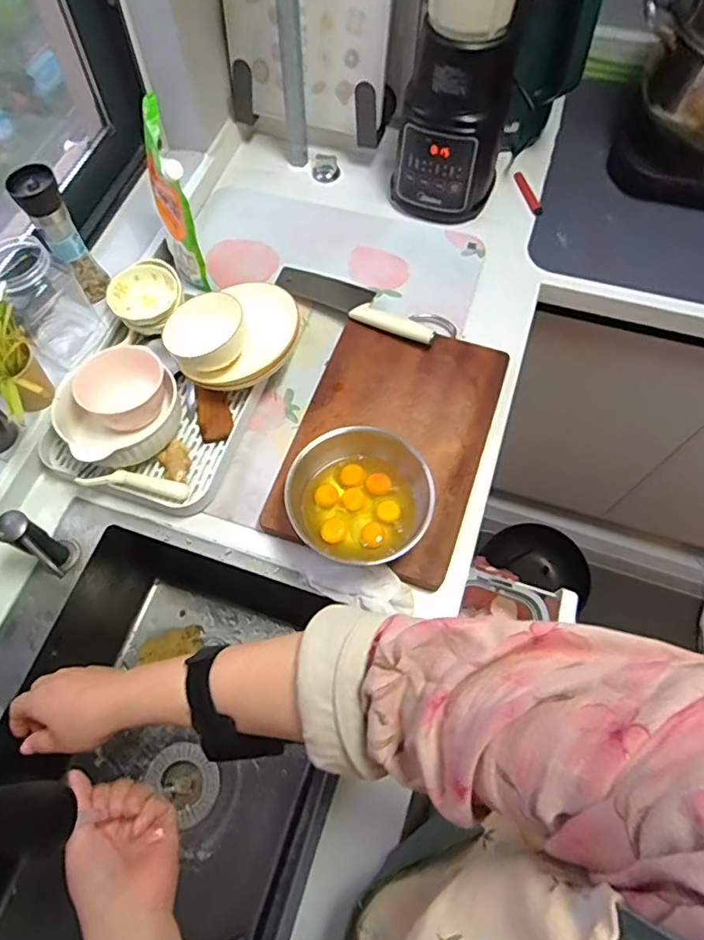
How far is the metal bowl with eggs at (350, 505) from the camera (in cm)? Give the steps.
Edges: (283, 497), (436, 497)
Physical span ≈ 18.3 cm
Apparent span = 436 - 283 = 153 px
Focal length ≈ 550 px
Distance from the camera = focal length * physical span / apparent span = 550 * 18.3 / 153 = 65.8 cm
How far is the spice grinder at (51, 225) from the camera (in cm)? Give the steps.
Edges: (19, 167), (105, 297)
Physical span ≈ 21.4 cm
Apparent span = sqrt((105 - 19)^2 + (297 - 167)^2) = 156 px
Distance from the camera = focal length * physical span / apparent span = 550 * 21.4 / 156 = 75.4 cm
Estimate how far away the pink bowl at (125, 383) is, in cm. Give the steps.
Edges: (70, 388), (165, 388)
Physical span ≈ 12.6 cm
Apparent span = 165 - 70 = 95 px
Distance from the camera = focal length * physical span / apparent span = 550 * 12.6 / 95 = 72.9 cm
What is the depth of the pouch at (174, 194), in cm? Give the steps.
Edges: (145, 93), (196, 289)
Physical span ≈ 29.0 cm
Apparent span = sqrt((196 - 145)^2 + (289 - 93)^2) = 203 px
Distance from the camera = focal length * physical span / apparent span = 550 * 29.0 / 203 = 78.6 cm
